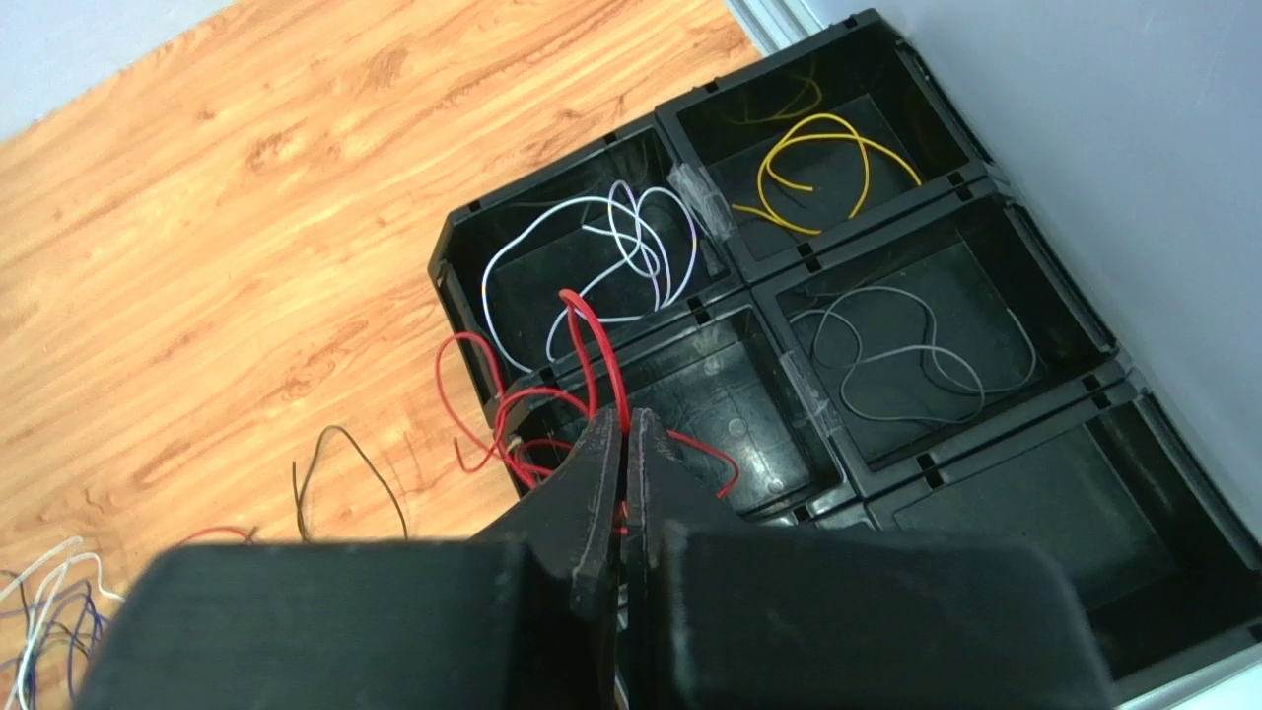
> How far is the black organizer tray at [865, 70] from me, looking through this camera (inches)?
16.1
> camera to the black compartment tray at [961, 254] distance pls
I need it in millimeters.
402
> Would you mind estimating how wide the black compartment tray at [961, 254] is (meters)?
0.117
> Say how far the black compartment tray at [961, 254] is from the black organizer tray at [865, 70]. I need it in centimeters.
13.4
